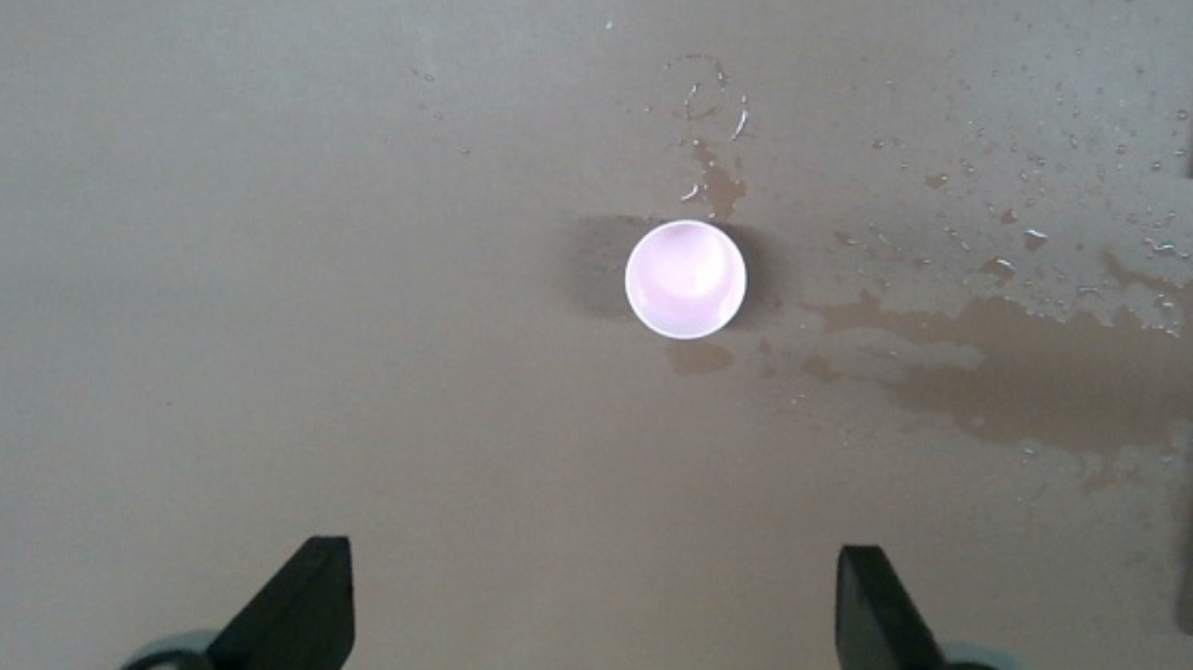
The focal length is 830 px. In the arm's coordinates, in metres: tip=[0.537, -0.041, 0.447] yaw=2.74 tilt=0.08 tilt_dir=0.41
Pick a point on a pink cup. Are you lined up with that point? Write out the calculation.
Pink cup: at (688, 269)
Spot straight below the gripper: (669, 274)
Error right in the picture ~ 0.013 m
Error up in the picture ~ 0.002 m
Picture right, in the arm's axes = (cos(yaw), sin(yaw)) = (cos(2.74), sin(2.74)) = (-0.920, 0.391)
Picture up, in the arm's axes = (-sin(yaw), cos(yaw)) = (-0.391, -0.920)
Move = error right * picture right + error up * picture up = 0.013 * (-0.920, 0.391) + 0.002 * (-0.391, -0.920) = (-0.013, 0.003) m
Target = tip + move = (0.537, -0.041) + (-0.013, 0.003) = (0.524, -0.038) m
Length of the move = sqrt((-0.013)**2 + 0.003**2) = 0.013 m
Lined up (within 0.02 m)? 0.013 < 0.02, so yes
